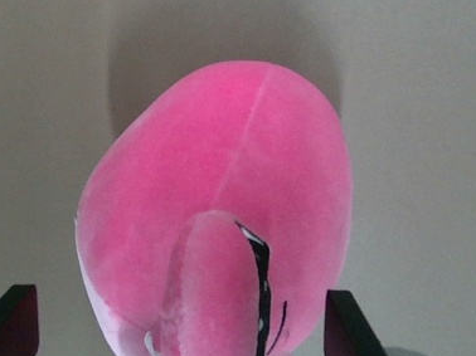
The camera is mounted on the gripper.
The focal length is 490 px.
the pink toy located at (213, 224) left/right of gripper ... Right.
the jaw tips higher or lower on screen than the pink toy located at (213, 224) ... Lower.
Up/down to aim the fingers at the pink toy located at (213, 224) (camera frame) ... Up.
